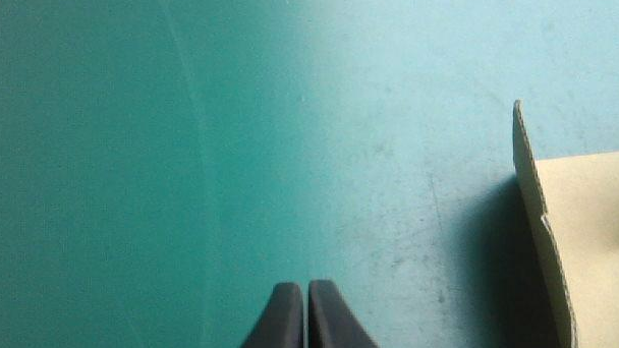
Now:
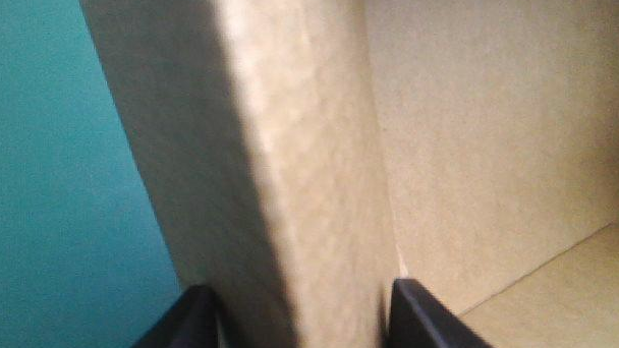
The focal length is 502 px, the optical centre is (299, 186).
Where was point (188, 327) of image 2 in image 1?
on the gripper
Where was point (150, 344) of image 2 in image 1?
on the gripper
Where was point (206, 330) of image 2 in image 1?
on the gripper
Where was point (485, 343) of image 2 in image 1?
on the gripper
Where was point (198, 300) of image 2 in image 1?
on the gripper
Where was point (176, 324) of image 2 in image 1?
on the gripper
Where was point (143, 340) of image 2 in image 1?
on the gripper
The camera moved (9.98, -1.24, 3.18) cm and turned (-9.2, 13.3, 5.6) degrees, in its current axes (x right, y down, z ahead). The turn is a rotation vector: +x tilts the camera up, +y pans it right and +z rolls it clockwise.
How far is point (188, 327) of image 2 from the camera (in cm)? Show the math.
Same point in image 1: it moves with the camera, so can't triangulate
Depth ≈ 9.5 cm
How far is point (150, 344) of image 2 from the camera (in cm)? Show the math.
Same point in image 1: it moves with the camera, so can't triangulate
Depth ≈ 8.8 cm
